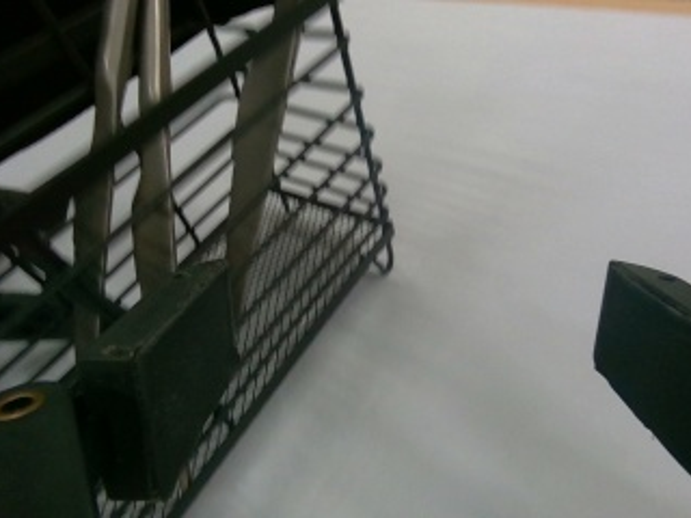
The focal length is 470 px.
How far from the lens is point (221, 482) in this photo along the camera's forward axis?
0.581 feet

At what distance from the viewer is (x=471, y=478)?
0.157 metres

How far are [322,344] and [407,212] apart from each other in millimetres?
86

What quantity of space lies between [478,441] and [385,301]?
7.4 cm

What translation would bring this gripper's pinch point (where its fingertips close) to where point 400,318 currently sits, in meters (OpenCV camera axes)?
(0.009, 0.020, 0.095)

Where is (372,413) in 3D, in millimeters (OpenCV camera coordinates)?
(11, 60, 181)

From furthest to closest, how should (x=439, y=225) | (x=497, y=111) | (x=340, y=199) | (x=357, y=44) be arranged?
(x=357, y=44), (x=497, y=111), (x=340, y=199), (x=439, y=225)

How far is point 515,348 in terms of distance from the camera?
184 mm

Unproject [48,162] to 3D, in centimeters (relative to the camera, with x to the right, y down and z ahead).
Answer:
(-22.6, -7.3, 37.0)

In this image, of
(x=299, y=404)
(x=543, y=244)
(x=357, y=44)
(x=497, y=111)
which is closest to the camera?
(x=299, y=404)

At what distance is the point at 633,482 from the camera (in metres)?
0.145

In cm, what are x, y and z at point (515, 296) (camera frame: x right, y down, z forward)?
(7.4, 1.6, 20.0)

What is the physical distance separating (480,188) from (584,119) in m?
0.083

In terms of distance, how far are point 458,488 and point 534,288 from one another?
90 mm

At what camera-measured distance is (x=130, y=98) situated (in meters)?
0.419

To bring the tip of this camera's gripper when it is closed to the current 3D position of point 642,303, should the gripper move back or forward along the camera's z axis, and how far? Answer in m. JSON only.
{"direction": "back", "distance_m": 0.032}

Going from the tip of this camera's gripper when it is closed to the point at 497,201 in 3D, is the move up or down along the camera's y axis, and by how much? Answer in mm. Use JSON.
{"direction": "up", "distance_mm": 36}

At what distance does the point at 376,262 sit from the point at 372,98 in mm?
159

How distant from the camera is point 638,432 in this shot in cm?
15.3

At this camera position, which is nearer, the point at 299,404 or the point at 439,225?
the point at 299,404

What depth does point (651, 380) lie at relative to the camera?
0.079 m

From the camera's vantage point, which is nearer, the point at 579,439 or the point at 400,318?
the point at 579,439

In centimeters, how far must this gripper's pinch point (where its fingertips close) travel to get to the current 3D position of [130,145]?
7.1

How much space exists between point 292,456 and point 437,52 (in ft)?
1.013

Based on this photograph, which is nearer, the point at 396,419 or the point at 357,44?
the point at 396,419

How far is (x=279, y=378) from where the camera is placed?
16.7 cm

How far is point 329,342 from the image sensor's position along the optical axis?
8.16 inches
